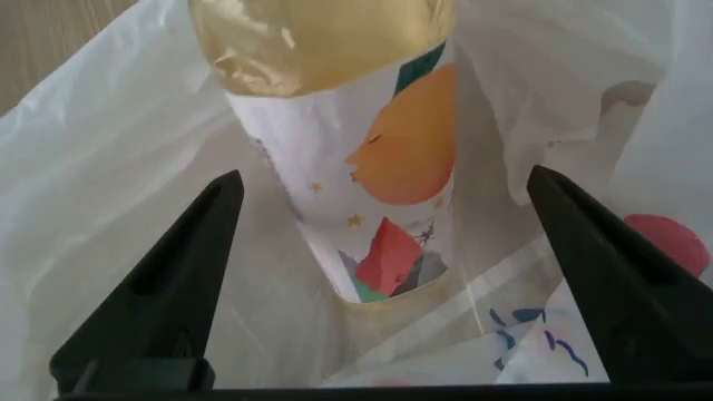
point (458, 244) depth from viewpoint (m): 0.184
point (289, 325) depth from viewpoint (m): 0.175
point (484, 287) depth from viewpoint (m): 0.169
point (461, 216) depth from viewpoint (m): 0.189
